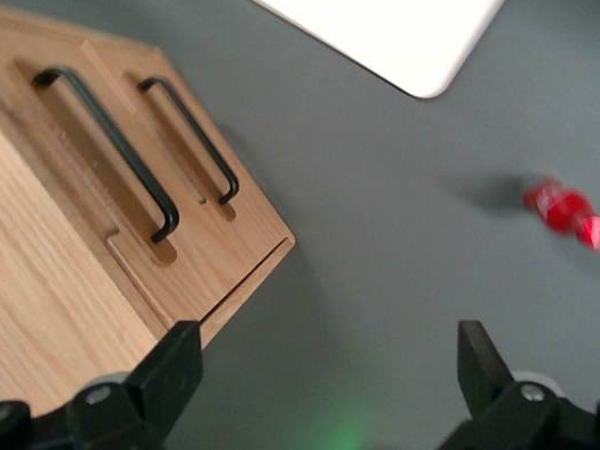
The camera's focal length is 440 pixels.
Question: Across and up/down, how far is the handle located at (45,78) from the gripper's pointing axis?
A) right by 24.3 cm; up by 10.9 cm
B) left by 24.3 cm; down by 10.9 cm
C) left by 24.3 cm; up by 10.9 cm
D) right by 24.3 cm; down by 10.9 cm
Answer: C)

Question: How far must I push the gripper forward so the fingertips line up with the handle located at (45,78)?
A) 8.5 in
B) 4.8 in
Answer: A)

